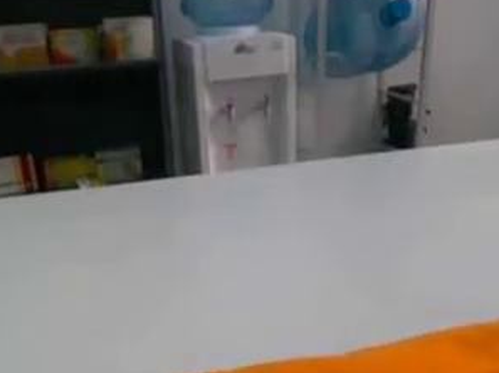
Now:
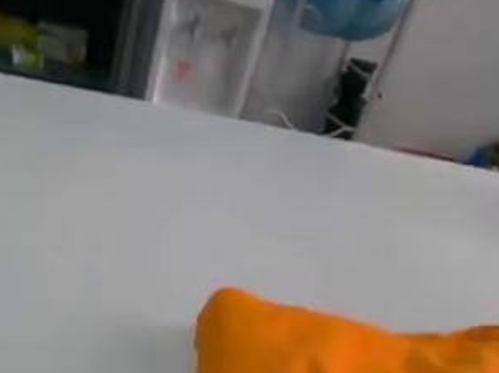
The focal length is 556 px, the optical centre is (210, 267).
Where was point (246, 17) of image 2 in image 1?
[274, 85]
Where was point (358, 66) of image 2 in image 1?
[398, 92]
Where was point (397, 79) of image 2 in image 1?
[440, 90]
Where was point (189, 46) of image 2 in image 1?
[229, 127]
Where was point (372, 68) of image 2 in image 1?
[411, 89]
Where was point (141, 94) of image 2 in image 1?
hidden
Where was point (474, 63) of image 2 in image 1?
out of view
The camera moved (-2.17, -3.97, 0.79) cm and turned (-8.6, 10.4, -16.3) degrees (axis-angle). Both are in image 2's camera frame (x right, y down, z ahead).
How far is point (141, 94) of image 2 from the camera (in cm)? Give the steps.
Same point in image 1: hidden, so can't triangulate
Depth ~ 156.0 cm
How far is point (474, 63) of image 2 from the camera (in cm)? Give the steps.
Same point in image 1: out of view, so can't triangulate
Depth ~ 210.0 cm
